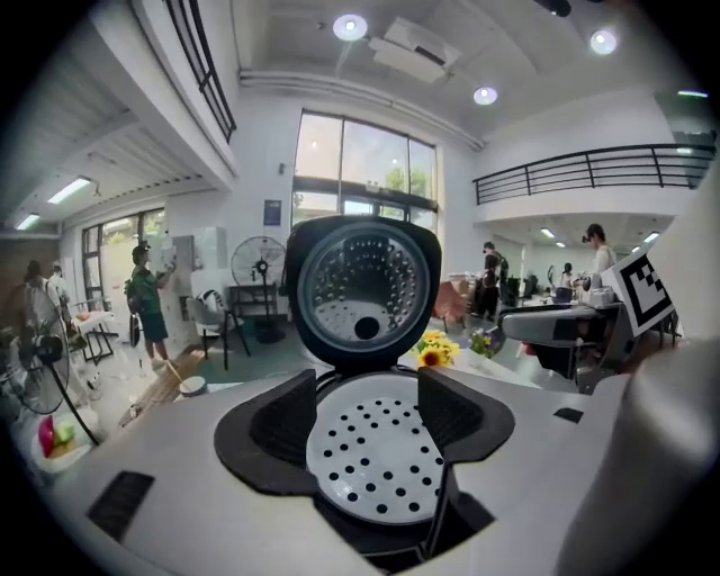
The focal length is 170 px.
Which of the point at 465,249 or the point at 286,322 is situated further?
the point at 465,249

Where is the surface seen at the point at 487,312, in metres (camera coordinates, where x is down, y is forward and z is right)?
(0.549, 3.360, 2.728)

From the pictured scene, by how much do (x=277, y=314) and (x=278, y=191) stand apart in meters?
2.150

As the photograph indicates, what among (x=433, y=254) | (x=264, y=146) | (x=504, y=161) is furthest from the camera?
(x=504, y=161)

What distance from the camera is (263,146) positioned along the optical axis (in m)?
2.260

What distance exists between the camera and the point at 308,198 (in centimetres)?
295.5

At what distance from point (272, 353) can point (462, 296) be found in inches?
115.86

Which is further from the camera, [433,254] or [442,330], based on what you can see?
[442,330]

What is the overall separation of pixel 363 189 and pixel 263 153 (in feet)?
6.725

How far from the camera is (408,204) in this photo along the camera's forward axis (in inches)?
147.10

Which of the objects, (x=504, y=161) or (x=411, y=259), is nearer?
(x=411, y=259)

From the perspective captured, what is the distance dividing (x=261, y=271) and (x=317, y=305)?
2230 millimetres

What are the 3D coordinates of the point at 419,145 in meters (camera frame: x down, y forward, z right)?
(-3.765, 3.645, 1.395)

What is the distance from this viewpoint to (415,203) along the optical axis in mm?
3795

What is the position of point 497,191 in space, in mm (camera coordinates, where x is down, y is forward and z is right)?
(-2572, 3543, 3513)

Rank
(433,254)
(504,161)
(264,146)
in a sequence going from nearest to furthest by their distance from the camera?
(433,254) < (264,146) < (504,161)

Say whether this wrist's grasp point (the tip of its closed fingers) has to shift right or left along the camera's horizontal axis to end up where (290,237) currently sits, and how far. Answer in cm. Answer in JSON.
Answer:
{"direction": "left", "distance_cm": 11.1}

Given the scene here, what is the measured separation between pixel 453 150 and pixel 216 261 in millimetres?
6085

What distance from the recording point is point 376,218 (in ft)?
0.798

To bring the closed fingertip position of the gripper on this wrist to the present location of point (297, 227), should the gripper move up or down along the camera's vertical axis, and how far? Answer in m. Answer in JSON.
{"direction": "up", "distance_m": 0.135}

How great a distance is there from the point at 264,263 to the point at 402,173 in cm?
359.0

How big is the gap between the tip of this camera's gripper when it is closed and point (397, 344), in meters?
0.221

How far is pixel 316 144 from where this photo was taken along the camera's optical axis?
109.45 inches

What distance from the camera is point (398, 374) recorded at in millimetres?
293

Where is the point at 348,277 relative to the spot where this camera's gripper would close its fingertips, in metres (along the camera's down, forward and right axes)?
(-0.070, 0.157, -0.036)

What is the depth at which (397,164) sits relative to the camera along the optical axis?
3.514 metres

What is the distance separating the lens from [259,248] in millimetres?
2536
